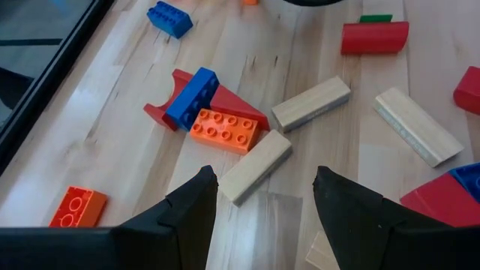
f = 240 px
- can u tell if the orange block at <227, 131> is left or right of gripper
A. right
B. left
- B
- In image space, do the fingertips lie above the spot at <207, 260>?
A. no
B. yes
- B
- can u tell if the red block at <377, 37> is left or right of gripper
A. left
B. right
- B
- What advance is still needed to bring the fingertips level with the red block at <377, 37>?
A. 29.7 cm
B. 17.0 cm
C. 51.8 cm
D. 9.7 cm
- B
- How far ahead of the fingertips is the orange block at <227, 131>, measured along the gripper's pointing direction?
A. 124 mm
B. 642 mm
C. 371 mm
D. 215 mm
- A
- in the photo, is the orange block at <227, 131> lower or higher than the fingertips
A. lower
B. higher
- B
